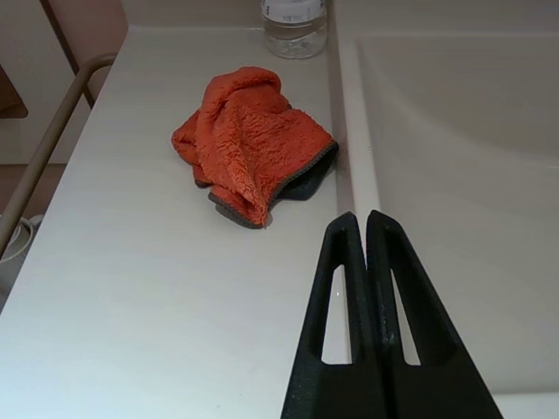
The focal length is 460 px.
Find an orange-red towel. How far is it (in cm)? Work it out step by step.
Pixel: (257, 151)
Opposite edges: (204, 94), (298, 199)
Apparent size = √((298 − 204)² + (199 − 94)²) = 141 px
Real size ≈ 10.1 cm
Depth = focal length × real size ÷ apparent size = 460 × 10.1 ÷ 141 = 33.0 cm
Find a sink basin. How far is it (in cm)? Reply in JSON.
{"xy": [542, 100], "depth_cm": 44.0}
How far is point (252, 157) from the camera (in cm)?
31.9
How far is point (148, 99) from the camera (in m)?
0.430
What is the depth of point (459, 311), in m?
0.341
